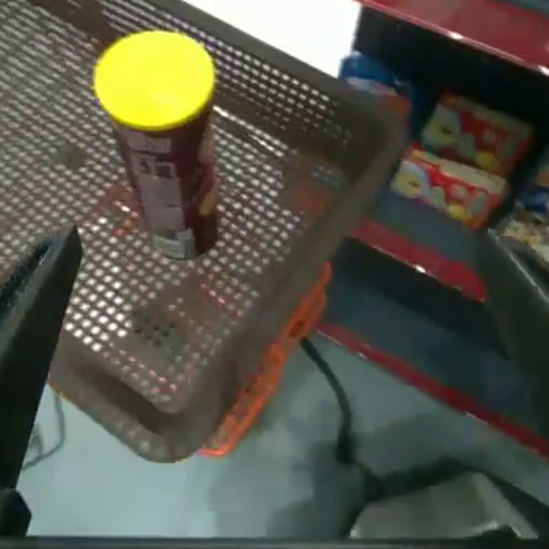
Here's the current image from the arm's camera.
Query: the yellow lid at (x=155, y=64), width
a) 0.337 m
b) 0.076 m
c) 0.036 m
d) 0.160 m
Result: b) 0.076 m
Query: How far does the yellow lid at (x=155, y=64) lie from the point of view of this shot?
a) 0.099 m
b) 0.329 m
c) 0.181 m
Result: b) 0.329 m
